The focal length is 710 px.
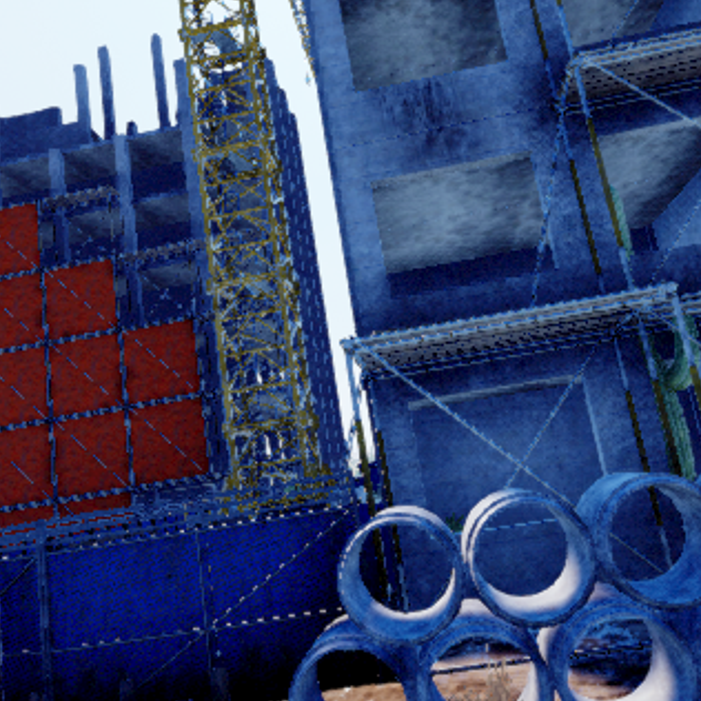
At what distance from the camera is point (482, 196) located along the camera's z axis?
15.5 metres

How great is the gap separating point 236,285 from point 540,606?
18730mm

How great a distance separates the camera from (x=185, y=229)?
4336 cm

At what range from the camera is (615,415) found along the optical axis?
37.8 feet

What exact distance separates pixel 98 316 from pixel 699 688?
1361 inches

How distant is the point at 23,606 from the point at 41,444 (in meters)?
29.2

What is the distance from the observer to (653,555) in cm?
1114

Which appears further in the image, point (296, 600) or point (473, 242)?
point (473, 242)

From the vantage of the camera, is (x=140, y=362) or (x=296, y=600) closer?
(x=296, y=600)

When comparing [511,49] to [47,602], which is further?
[511,49]

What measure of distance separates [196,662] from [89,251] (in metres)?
39.5

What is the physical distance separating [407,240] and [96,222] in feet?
96.5

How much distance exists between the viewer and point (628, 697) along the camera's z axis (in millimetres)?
7449

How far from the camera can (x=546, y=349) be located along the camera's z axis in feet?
37.9

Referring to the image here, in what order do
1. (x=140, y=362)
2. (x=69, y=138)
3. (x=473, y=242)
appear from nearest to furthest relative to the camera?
1. (x=473, y=242)
2. (x=140, y=362)
3. (x=69, y=138)

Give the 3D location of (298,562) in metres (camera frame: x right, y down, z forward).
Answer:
(-0.62, 2.49, 8.57)

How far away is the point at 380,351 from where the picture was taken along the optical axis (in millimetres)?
10096

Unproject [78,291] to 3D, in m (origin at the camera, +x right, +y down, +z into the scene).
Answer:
(-14.25, -3.16, 36.94)

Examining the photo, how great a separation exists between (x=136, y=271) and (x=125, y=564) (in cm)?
2985

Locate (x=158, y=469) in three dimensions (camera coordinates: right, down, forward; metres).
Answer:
(-9.39, 5.70, 34.96)

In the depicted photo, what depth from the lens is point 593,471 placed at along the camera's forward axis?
62.5ft

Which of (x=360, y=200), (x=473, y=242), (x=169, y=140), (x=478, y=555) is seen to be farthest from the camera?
(x=169, y=140)

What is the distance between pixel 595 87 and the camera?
38.3 feet
